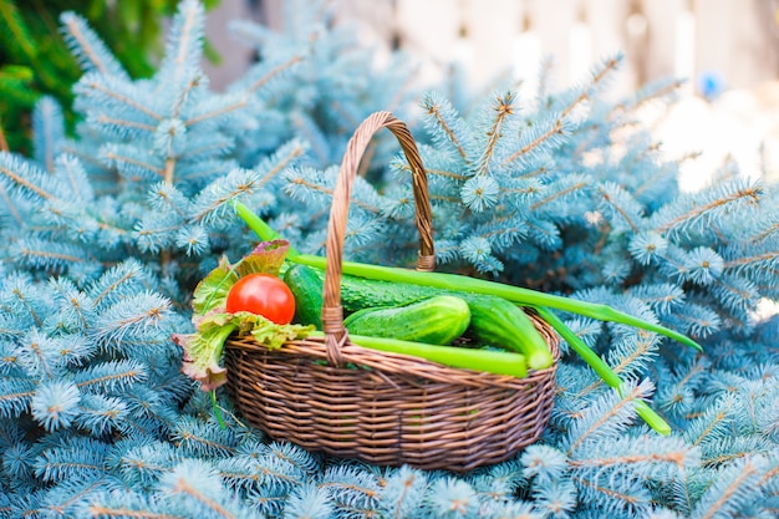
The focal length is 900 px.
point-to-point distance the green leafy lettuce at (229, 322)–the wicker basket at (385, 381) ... 7.0 inches
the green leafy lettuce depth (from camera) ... 35.6 inches
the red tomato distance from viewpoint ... 35.9 inches
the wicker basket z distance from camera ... 33.0 inches
